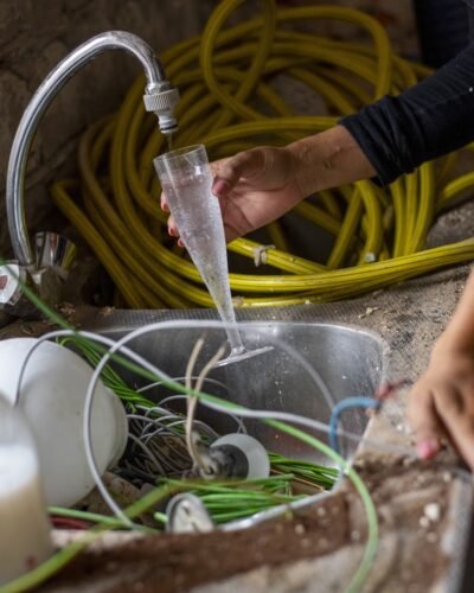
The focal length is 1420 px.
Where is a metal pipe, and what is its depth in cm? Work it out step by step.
Position in the image: (46, 100)
Opposite edges: (8, 228), (134, 36)
Apparent size = √((134 - 8)² + (228 - 36)²) = 230 px
Physical size ≈ 22.1 cm
Distance = focal length · physical size / apparent size = 1420 · 22.1 / 230 = 136.4 cm
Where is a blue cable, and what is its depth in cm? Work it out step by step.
Position in the image: (345, 407)
Opposite edges: (330, 445), (364, 397)
Apparent size = √((364 - 330)² + (445 - 397)²) = 59 px
Physical size ≈ 4.7 cm
Distance = focal length · physical size / apparent size = 1420 · 4.7 / 59 = 113.1 cm
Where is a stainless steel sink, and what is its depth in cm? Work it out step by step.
Position in the image: (274, 374)
Opposite edges: (101, 331), (376, 386)
Apparent size = √((376 - 101)² + (386 - 331)²) = 280 px
Physical size ≈ 28.4 cm
Distance = focal length · physical size / apparent size = 1420 · 28.4 / 280 = 144.0 cm
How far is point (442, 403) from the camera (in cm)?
112.5
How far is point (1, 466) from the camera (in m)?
1.084
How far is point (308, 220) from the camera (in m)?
1.777
